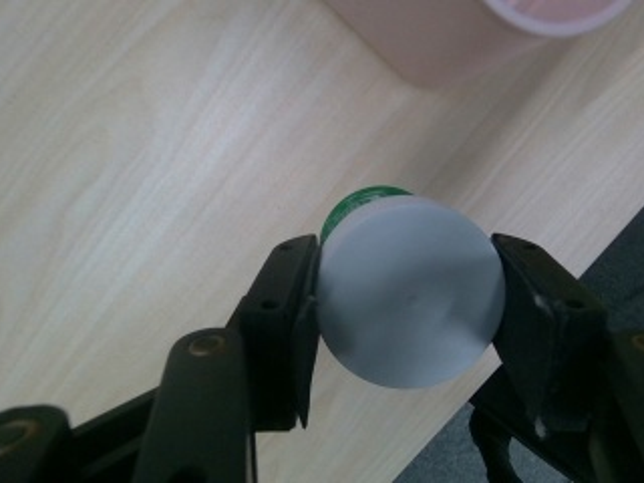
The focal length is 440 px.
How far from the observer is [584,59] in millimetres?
222

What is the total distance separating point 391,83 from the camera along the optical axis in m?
0.223

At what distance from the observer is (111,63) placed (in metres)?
0.219

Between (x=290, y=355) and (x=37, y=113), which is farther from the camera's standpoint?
(x=37, y=113)

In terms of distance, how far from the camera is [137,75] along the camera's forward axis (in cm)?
22.0

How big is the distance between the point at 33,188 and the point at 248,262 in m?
0.111

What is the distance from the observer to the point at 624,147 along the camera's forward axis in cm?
23.3

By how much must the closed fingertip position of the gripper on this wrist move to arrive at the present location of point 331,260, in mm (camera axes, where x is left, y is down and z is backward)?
(18, -4, 22)

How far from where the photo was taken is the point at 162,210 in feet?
0.765

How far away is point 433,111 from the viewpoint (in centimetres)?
22.6

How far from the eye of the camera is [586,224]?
24.0 cm

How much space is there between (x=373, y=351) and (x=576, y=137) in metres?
0.207

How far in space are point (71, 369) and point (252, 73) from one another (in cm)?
18.6

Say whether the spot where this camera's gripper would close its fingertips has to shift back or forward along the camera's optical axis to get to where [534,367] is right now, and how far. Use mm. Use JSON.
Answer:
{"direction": "back", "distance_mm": 36}

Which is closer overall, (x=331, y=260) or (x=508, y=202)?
(x=331, y=260)

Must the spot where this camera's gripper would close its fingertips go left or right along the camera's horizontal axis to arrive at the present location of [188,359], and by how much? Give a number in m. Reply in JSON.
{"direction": "left", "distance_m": 0.040}

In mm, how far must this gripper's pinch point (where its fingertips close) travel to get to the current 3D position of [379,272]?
25

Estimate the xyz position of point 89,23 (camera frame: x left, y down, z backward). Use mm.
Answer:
(108, -103, -215)

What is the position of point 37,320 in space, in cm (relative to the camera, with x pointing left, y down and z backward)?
(14.9, 4.2, -24.3)

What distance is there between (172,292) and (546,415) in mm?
206

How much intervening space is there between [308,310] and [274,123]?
0.528 ft

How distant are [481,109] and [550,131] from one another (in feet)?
0.136

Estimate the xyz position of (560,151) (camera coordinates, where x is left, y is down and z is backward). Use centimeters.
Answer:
(-13.3, -5.0, -23.2)

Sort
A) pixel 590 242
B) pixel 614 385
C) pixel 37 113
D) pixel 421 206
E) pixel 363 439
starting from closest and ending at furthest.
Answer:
pixel 614 385
pixel 421 206
pixel 37 113
pixel 590 242
pixel 363 439

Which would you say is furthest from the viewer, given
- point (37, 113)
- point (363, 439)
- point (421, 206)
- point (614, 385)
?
point (363, 439)

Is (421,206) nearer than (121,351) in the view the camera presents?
Yes

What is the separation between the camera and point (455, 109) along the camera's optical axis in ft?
0.741
